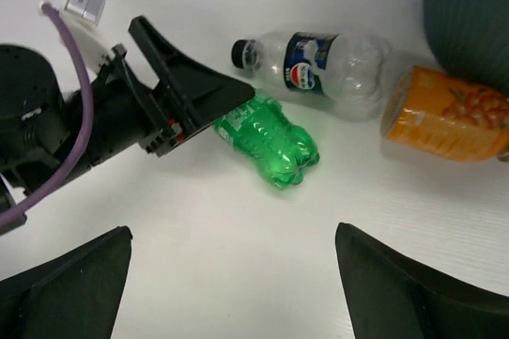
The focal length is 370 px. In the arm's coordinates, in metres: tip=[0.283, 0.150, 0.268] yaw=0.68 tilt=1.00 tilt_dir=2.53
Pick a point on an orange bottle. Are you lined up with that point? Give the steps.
Orange bottle: at (455, 116)
Going straight down, the gripper lands at: (336, 218)
Gap right in the image ≈ 0.101 m
Gap up in the image ≈ 0.075 m
Image right, in the arm's axes = (cos(yaw), sin(yaw)) = (cos(0.68), sin(0.68)) = (0.778, 0.629)
Image up, in the arm's axes = (-sin(yaw), cos(yaw)) = (-0.629, 0.778)
Move = gap right * image right + gap up * image up = 0.101 * (0.778, 0.629) + 0.075 * (-0.629, 0.778) = (0.031, 0.122) m
New position = tip + move = (0.283, 0.150) + (0.031, 0.122) = (0.314, 0.272) m
Length of the move = sqrt(0.031^2 + 0.122^2) = 0.126 m
Lined up (within 0.02 m)? 0.126 >= 0.02, so no
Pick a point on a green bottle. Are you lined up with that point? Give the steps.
Green bottle: at (268, 140)
Going straight down, the gripper lands at: (336, 218)
Gap right in the image ≈ -0.050 m
Gap up in the image ≈ 0.072 m
Image right, in the arm's axes = (cos(yaw), sin(yaw)) = (cos(0.68), sin(0.68)) = (0.778, 0.629)
Image up, in the arm's axes = (-sin(yaw), cos(yaw)) = (-0.629, 0.778)
Move = gap right * image right + gap up * image up = -0.050 * (0.778, 0.629) + 0.072 * (-0.629, 0.778) = (-0.084, 0.025) m
New position = tip + move = (0.283, 0.150) + (-0.084, 0.025) = (0.199, 0.175) m
Length of the move = sqrt((-0.084)^2 + 0.025^2) = 0.088 m
Lined up (within 0.02 m)? 0.088 >= 0.02, so no
